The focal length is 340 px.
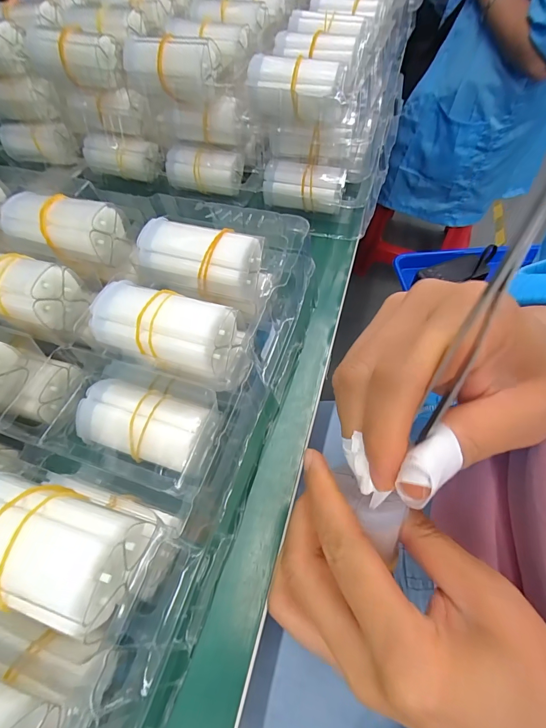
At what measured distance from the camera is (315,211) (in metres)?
0.30

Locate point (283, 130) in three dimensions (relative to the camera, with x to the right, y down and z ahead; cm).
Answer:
(0.9, -18.4, 27.1)

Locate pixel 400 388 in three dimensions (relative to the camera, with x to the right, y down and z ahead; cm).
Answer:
(4.0, 0.8, 10.8)

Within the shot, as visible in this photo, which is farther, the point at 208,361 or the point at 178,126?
the point at 178,126

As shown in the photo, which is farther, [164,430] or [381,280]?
[381,280]

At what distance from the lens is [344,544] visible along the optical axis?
0.13 meters

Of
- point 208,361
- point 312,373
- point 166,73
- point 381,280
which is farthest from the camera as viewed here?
point 381,280

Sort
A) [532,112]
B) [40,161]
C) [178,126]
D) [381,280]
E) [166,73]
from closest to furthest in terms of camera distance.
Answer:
1. [166,73]
2. [178,126]
3. [40,161]
4. [532,112]
5. [381,280]

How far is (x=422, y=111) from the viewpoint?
0.83m

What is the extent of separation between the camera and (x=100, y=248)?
8.27 inches

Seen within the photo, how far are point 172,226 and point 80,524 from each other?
0.512ft

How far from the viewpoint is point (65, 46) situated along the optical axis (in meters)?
0.28

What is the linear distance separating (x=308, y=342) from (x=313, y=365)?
18 millimetres

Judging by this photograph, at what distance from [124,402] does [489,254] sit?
2.184ft

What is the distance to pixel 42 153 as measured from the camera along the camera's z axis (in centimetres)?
34.4

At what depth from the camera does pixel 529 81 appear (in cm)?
70.9

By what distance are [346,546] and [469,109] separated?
100.6cm

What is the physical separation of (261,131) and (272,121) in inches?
0.68

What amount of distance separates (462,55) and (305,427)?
1008mm

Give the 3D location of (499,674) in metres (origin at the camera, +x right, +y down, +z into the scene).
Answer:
(0.073, 0.100, 0.110)

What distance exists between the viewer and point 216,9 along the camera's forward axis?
309mm

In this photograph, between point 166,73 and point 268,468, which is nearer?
point 268,468

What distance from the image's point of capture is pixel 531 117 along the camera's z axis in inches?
30.74
